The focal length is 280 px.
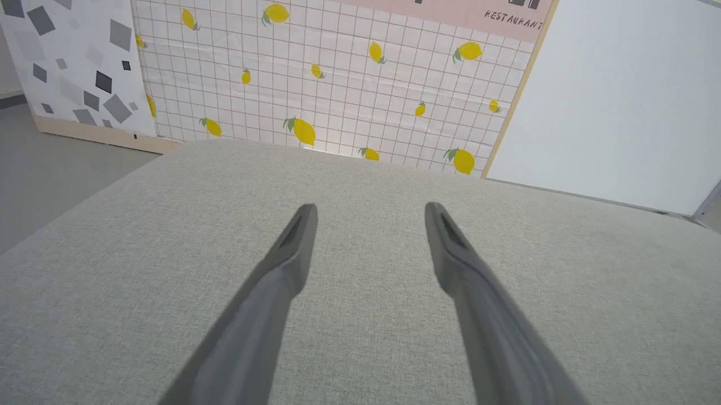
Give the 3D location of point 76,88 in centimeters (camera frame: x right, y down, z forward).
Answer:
(-107.8, -39.8, 99.1)

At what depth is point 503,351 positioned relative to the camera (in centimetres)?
6.5

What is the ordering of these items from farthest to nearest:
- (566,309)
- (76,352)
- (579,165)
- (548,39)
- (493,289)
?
(579,165)
(548,39)
(566,309)
(76,352)
(493,289)

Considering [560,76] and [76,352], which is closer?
[76,352]

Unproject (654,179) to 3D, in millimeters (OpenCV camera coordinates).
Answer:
(1290, -62, 1155)

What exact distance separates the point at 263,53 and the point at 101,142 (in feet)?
2.788

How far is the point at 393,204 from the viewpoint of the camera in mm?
379

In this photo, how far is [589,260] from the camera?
1.104ft

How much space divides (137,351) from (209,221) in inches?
5.65

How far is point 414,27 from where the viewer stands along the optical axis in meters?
0.825

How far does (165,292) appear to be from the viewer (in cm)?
22.7

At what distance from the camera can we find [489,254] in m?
0.320

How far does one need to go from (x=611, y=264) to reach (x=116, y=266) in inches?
21.45

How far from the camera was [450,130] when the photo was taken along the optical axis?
0.972m

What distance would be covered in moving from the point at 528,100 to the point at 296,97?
2.752 ft

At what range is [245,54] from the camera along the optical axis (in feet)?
2.940

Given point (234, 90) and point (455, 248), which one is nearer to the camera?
point (455, 248)

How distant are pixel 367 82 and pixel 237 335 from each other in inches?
37.19

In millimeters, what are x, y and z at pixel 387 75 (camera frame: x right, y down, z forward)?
(89, -386, 897)

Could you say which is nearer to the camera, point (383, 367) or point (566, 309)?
point (383, 367)

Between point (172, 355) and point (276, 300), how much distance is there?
0.180 meters

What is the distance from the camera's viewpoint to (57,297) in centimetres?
21.0

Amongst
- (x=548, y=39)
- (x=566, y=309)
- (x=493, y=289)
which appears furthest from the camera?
(x=548, y=39)
